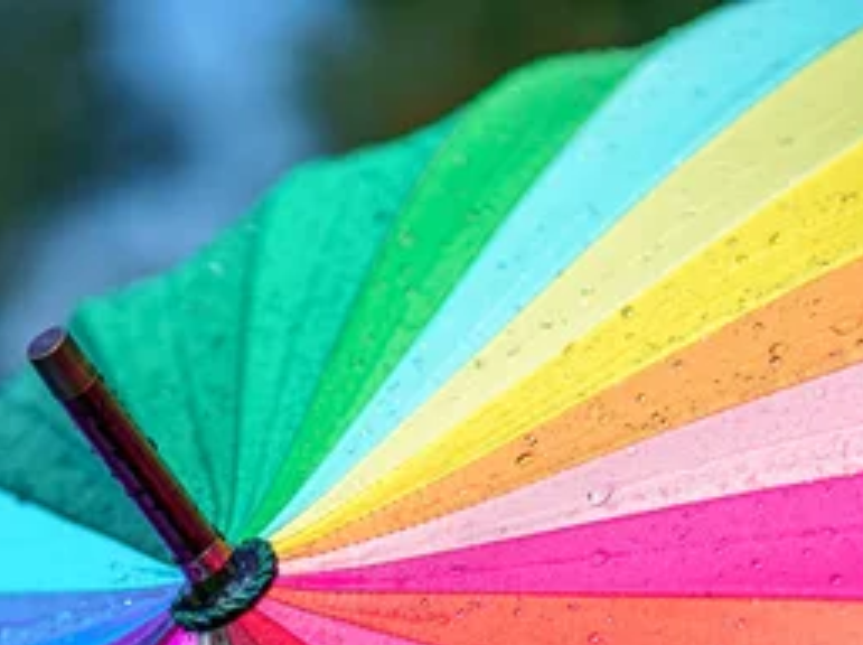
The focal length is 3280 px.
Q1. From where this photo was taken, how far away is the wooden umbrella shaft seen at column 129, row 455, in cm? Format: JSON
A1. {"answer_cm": 66.5}

